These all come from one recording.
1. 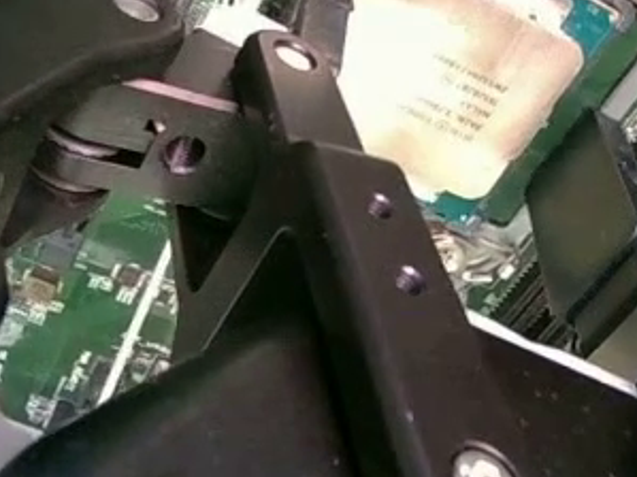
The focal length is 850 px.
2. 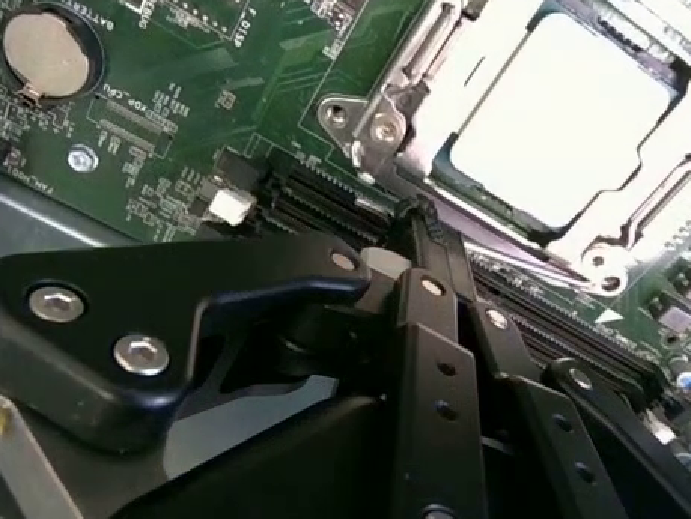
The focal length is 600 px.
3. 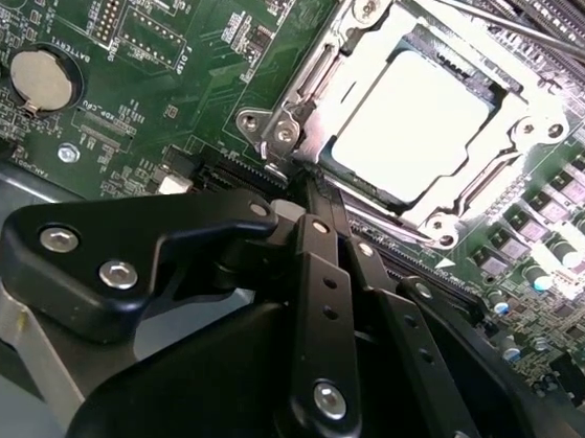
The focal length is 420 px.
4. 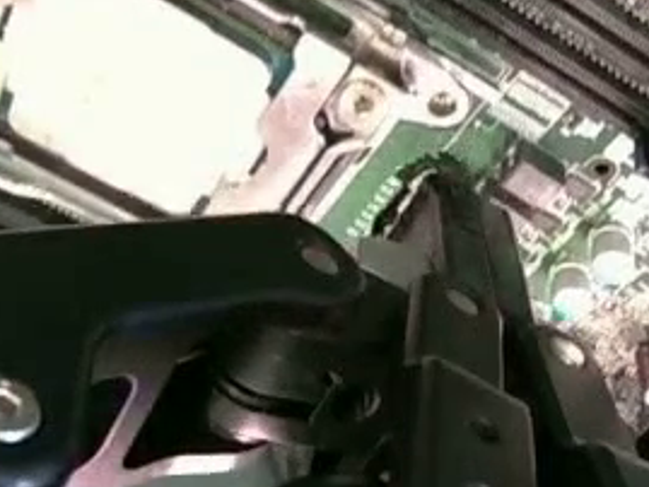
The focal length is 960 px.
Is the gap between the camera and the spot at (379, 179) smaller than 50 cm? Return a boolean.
true

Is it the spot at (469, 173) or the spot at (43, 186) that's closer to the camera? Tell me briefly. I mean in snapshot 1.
Going with the spot at (43, 186).

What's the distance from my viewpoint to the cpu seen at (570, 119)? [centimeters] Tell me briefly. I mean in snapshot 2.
14.4 cm from the camera.

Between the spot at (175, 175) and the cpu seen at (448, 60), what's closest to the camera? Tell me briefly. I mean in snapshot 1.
The spot at (175, 175) is closer to the camera.

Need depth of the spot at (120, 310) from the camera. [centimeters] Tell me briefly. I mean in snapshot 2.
Looks like 8.1 cm.

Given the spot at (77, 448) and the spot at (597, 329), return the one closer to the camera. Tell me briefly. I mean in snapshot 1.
Looks like the spot at (77, 448).

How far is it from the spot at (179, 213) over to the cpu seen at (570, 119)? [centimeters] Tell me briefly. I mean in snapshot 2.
10.8 cm or so.

